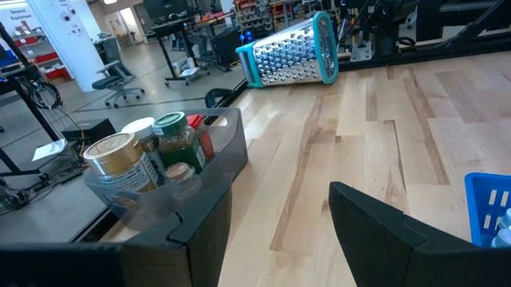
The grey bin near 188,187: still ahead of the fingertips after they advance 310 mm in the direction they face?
Nope.

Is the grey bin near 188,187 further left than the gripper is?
Yep.

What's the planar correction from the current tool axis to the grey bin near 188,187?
Left: 90 mm and down: 89 mm.

